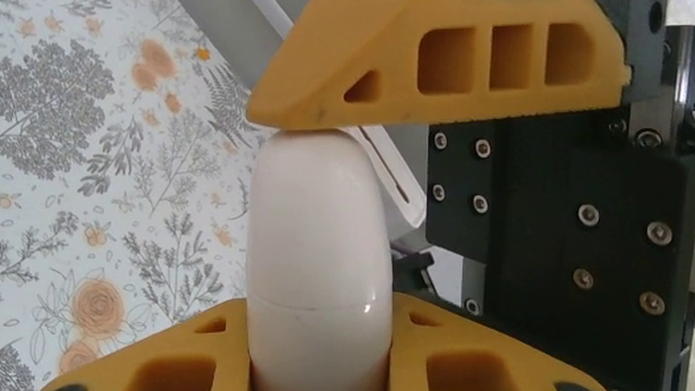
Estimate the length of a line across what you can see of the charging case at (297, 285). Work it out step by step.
Actual size ≈ 1.9 cm
Edges: (246, 285), (391, 285)
Size in the image = 391 - 246 = 145 px
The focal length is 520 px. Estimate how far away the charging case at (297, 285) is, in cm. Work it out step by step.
Depth = focal length × actual size / size in the image = 520 × 1.9 / 145 = 6.8 cm
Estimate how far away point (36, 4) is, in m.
0.45
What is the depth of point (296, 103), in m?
0.07
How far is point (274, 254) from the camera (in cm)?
6.5
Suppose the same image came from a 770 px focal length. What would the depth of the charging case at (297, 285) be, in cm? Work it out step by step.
Depth = focal length × actual size / size in the image = 770 × 1.9 / 145 = 10.1 cm
